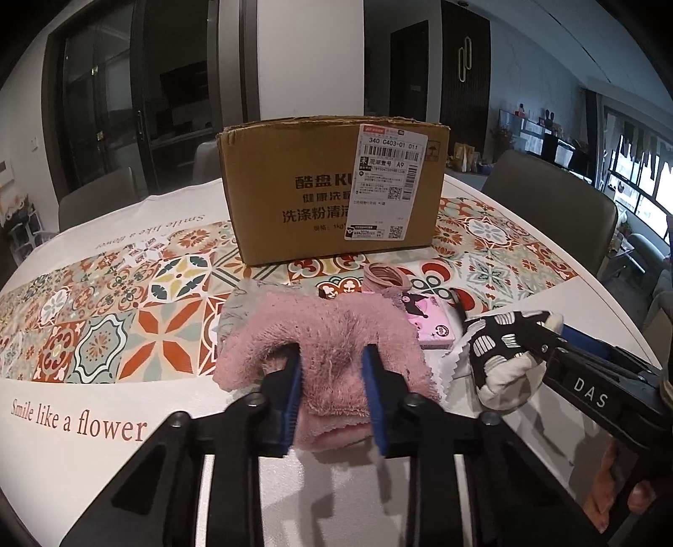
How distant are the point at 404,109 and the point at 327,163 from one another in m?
3.255

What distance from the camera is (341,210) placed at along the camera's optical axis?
255 mm

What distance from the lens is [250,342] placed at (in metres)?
0.109

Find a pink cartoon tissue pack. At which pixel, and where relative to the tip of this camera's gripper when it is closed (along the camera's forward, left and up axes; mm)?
[429,324], offset (48, -70, 7)

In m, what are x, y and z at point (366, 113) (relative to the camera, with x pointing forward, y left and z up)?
(3.198, -0.494, 2.565)

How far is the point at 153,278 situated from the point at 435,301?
0.321m

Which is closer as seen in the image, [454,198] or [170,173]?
[454,198]

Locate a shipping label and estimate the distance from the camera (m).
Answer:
(391, 181), 0.243 m

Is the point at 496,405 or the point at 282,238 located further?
the point at 282,238

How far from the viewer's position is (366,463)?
0.129 metres

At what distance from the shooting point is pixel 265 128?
0.614ft

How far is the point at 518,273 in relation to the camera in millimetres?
273

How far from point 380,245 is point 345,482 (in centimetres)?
24.2

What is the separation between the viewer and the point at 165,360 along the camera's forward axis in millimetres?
182

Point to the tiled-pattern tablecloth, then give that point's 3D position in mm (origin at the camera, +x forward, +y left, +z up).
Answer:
[126,303], at (235, 246, -20)

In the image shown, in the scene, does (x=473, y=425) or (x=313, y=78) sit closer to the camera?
(x=473, y=425)

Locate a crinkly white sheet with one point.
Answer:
(457, 362)

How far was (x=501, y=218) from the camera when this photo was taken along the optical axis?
1.326 feet

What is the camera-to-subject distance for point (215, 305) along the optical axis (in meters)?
0.235

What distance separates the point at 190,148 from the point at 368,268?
3.365 meters

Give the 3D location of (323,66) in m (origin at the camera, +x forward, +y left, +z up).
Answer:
(1.016, 0.056, 1.183)

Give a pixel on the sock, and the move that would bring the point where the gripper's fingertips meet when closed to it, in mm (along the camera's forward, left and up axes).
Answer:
[505,349], offset (6, -111, -6)

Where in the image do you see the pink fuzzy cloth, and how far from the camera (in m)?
(324, 333), 0.107 m
